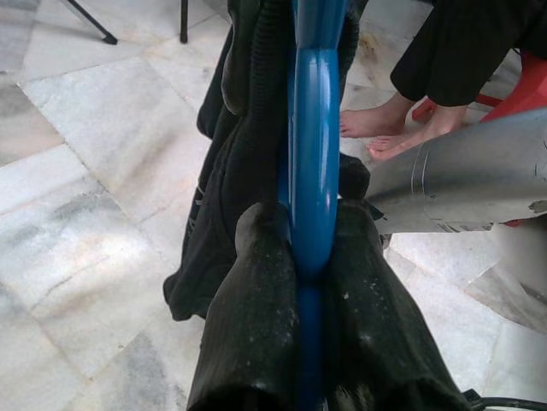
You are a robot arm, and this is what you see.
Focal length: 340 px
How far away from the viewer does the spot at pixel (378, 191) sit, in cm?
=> 37.5 cm.
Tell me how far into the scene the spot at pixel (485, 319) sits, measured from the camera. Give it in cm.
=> 89.5 cm.
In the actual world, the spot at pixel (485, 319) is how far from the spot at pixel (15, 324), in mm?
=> 1102 mm.
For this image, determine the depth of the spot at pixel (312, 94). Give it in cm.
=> 6.9 cm.
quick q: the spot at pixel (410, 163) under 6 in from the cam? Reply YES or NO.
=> NO.
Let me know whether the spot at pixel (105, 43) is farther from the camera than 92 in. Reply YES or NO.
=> NO.
